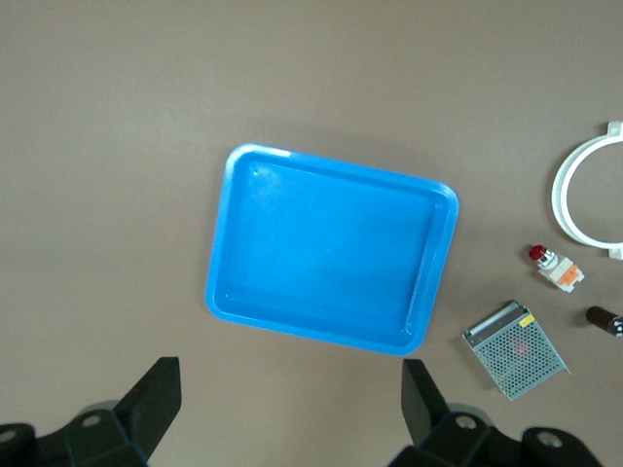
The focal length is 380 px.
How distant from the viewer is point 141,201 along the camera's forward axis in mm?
568

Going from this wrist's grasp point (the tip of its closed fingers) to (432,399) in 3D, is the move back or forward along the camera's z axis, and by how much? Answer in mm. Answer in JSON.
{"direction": "back", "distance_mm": 46}

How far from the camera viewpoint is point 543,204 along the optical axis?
561 mm

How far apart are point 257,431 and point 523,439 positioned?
24.21 inches

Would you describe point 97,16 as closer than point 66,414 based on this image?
Yes

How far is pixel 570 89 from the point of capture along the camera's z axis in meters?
0.53

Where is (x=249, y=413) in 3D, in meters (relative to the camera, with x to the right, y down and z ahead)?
(-0.108, 0.291, 0.623)

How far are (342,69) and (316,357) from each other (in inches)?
17.28

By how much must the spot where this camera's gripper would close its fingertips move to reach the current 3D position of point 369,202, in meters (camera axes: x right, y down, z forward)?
(0.092, -0.114, 0.398)

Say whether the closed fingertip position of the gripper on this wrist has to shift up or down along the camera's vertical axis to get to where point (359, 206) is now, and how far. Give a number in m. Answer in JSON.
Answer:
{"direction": "up", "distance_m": 0.108}

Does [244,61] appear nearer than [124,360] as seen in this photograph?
Yes

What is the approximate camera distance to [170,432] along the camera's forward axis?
63.1cm

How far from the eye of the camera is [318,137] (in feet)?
1.80

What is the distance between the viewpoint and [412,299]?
584 millimetres

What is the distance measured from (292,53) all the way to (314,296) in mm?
358

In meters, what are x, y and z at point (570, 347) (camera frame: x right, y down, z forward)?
(0.410, 0.177, 0.599)

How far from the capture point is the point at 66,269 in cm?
58.6

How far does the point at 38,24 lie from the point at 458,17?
0.59 meters

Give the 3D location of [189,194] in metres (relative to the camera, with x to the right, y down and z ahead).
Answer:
(-0.188, -0.065, 0.565)

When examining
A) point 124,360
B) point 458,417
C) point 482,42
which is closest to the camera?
point 458,417

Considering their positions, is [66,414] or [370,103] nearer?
[370,103]

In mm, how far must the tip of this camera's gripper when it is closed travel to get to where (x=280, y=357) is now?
463

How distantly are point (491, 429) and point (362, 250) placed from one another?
474 mm

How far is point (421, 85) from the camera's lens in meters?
0.54

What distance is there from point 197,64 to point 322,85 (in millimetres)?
181

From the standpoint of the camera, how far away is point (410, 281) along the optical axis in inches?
22.89

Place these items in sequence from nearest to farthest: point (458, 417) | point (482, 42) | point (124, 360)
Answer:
point (458, 417)
point (482, 42)
point (124, 360)
